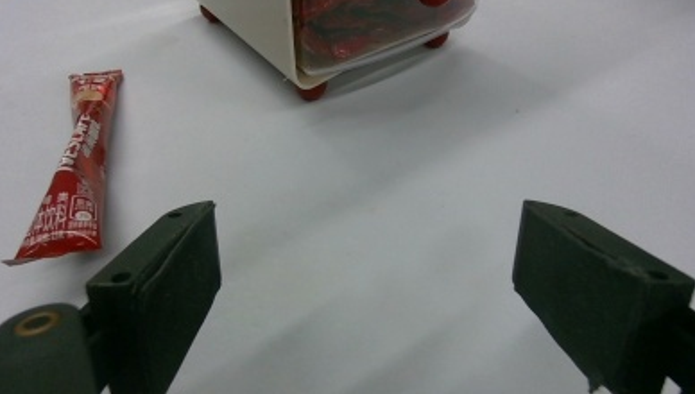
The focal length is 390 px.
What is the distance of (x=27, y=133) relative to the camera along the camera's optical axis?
0.19 m

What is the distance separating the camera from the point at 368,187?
165mm

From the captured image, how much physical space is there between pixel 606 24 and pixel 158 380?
12.86 inches

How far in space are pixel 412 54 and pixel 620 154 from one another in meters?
0.12

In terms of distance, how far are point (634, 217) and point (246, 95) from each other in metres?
0.19

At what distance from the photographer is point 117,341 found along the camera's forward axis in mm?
62

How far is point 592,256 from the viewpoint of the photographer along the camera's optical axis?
73mm

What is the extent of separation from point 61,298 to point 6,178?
3.10 inches

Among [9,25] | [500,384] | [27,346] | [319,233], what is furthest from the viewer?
[9,25]

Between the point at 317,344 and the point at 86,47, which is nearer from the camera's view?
the point at 317,344

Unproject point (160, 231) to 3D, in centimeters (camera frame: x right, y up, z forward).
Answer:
(-3.8, -0.7, 7.8)

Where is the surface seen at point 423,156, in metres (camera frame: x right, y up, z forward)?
(0.035, 0.018, 0.179)

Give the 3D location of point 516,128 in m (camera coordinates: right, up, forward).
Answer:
(0.083, 0.034, 0.193)

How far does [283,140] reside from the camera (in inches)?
7.32

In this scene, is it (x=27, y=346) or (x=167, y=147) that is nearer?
(x=27, y=346)

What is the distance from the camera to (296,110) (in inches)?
7.94

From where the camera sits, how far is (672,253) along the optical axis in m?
0.14

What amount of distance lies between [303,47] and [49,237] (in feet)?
0.39

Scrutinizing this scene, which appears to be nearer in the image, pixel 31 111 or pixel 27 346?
pixel 27 346

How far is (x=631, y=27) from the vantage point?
0.868 feet

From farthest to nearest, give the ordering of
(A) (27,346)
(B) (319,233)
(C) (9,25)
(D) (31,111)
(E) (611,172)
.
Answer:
(C) (9,25)
(D) (31,111)
(E) (611,172)
(B) (319,233)
(A) (27,346)

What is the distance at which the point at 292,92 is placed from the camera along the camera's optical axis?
0.697 ft

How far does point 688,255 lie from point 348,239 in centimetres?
12.5
